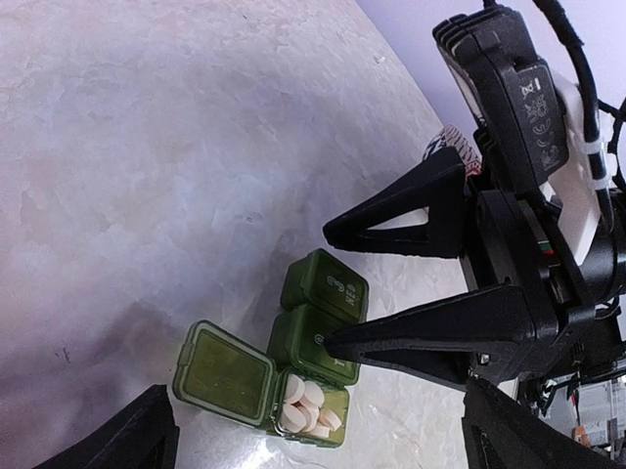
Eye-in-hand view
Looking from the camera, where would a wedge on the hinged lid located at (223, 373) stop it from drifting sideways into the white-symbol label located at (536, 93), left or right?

right

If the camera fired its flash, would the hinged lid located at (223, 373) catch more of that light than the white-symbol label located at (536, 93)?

no

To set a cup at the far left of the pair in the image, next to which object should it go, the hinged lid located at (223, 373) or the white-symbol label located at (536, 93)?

the hinged lid

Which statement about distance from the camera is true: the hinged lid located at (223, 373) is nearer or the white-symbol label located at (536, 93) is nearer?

the white-symbol label is nearer

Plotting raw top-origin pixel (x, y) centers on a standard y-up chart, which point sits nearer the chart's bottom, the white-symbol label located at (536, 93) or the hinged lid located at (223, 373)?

the white-symbol label

